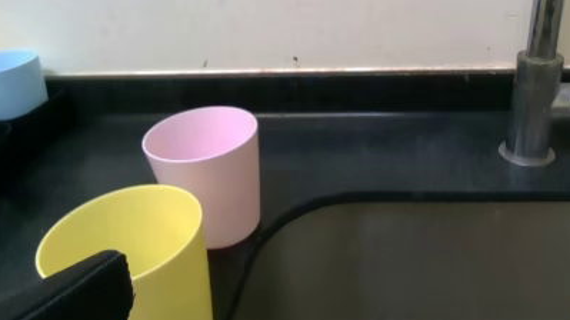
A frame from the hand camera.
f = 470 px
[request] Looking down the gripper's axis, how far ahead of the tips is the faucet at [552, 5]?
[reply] Around 287 mm forward.
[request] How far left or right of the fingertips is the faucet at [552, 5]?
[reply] 143 mm to the right to line up with the faucet at [552, 5].
